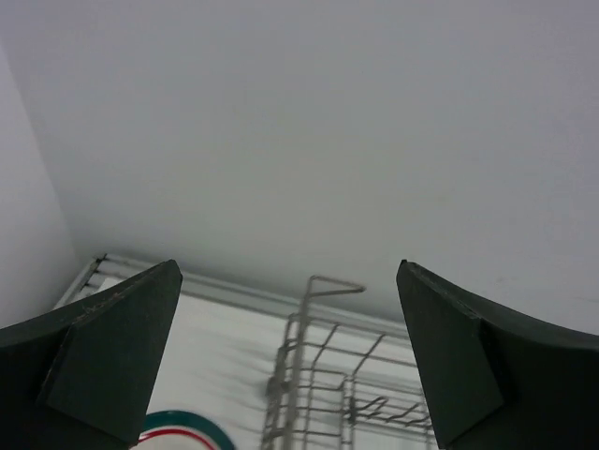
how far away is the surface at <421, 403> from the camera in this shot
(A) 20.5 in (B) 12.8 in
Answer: A
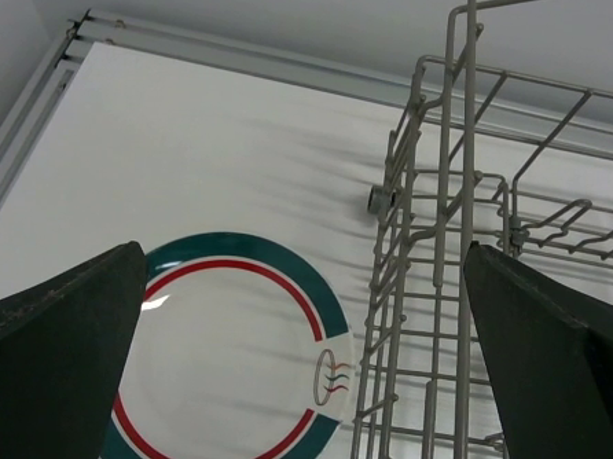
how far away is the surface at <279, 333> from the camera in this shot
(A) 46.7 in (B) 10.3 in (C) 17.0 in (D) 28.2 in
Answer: C
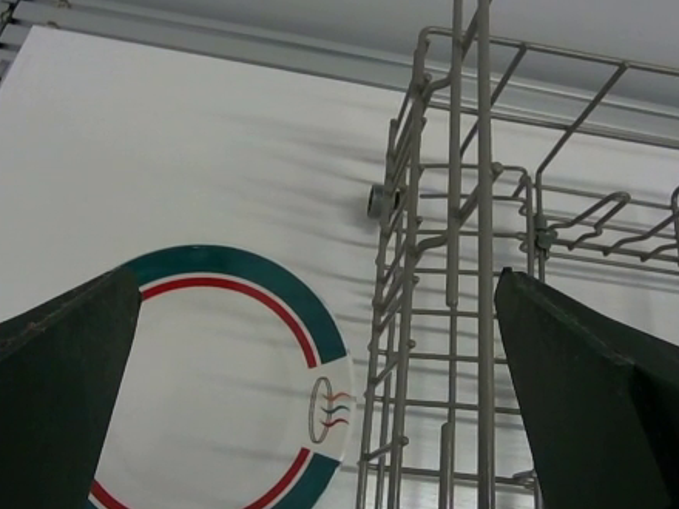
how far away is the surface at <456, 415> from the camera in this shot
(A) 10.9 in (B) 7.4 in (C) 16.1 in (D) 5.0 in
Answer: C
